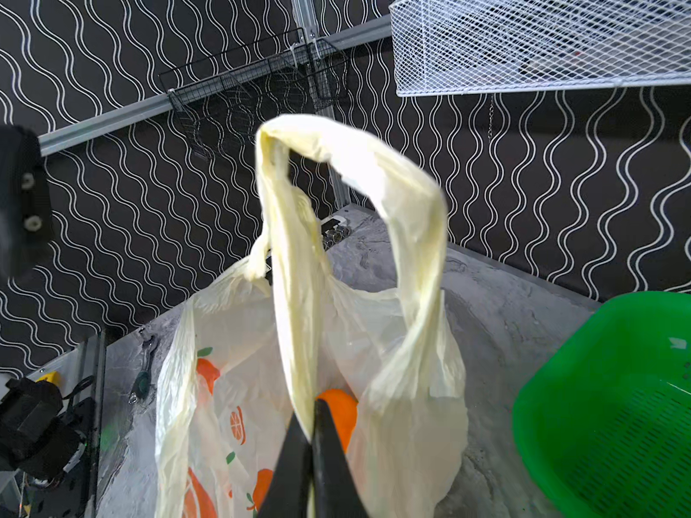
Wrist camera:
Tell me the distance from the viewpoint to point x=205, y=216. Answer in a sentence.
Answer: The camera depth at point x=205, y=216 is 27.6 inches.
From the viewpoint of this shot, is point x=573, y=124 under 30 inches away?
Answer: yes
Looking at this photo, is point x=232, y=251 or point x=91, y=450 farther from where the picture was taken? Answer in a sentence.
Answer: Of point x=232, y=251 and point x=91, y=450, the more remote from the camera is point x=232, y=251.
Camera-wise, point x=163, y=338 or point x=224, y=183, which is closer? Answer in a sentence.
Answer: Depth-wise, of point x=163, y=338 and point x=224, y=183, the nearer is point x=163, y=338.
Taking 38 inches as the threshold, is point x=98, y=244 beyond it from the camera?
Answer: no
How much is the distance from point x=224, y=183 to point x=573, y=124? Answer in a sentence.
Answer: The real-world distance between point x=224, y=183 and point x=573, y=124 is approximately 26.6 inches.
